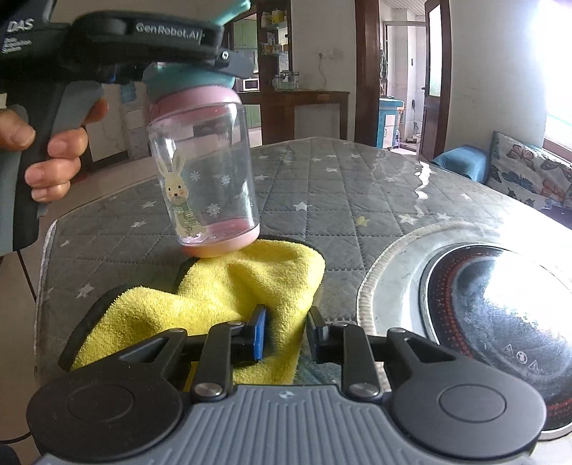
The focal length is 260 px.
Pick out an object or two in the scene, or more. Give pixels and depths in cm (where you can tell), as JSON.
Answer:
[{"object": "yellow cloth", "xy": [229, 297]}, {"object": "container", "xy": [206, 172], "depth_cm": 18.5}, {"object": "table", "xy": [340, 186], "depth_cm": 41.8}]

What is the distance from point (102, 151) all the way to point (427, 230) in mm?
4726

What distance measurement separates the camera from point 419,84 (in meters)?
3.354

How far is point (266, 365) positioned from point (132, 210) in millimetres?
366

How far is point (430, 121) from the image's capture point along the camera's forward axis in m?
2.328

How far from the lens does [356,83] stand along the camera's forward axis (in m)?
2.163

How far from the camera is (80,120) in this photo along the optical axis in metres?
0.126

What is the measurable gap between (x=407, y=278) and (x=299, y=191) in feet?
0.725

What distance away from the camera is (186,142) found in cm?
17.0

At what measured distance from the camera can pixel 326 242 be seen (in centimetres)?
28.6

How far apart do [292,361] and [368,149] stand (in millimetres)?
650

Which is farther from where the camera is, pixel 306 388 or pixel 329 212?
pixel 329 212

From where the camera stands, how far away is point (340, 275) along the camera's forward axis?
0.241m

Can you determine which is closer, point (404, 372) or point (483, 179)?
point (404, 372)

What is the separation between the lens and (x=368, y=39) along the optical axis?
73.41 inches

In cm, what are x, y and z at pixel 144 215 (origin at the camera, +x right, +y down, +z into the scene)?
(-21.0, -4.9, 35.5)

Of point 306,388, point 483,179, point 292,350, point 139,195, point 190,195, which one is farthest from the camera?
point 483,179

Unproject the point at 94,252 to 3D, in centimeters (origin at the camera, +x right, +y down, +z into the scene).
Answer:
(-24.7, 0.5, 27.9)
